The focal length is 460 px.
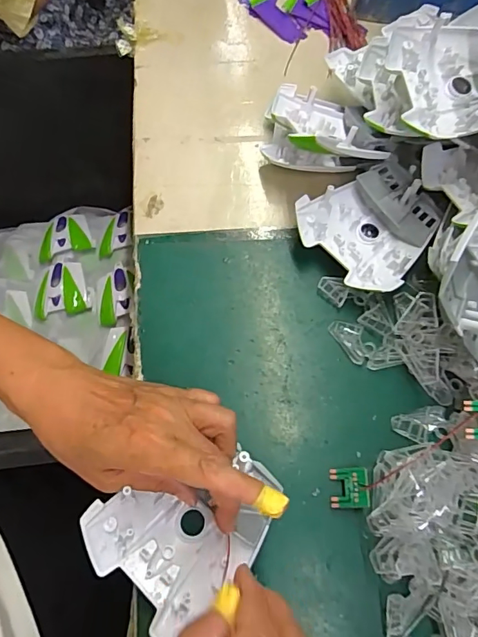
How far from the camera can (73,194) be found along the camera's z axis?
31.13 inches

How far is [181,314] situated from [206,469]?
0.148 meters

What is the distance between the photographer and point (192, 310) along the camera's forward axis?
14.66 inches

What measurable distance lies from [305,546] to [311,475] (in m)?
0.044

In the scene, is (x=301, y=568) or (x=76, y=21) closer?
(x=301, y=568)

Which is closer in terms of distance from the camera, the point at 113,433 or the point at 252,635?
the point at 252,635

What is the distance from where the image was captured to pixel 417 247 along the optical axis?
370 mm

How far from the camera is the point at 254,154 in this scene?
426 millimetres

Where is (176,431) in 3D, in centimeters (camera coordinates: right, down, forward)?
(-3.7, 6.6, 27.6)

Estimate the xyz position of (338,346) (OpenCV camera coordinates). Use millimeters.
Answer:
(78, 21, 361)

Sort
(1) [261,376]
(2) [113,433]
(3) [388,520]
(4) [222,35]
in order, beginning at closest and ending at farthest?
(2) [113,433] < (3) [388,520] < (1) [261,376] < (4) [222,35]

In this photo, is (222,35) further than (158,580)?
Yes

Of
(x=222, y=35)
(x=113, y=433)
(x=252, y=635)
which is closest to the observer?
(x=252, y=635)

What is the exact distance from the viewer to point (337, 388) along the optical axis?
0.348m

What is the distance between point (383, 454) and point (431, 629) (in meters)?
0.102

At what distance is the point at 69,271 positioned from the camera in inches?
28.96

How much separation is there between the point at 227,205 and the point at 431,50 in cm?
20.3

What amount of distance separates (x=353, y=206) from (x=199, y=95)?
0.693 ft

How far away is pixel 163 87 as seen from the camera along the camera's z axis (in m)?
0.467

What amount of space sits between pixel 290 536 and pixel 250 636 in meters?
0.114

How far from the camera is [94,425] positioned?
0.272m

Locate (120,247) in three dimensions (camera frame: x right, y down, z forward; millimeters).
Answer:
(-203, -122, 770)

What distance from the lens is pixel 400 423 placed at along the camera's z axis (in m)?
0.337
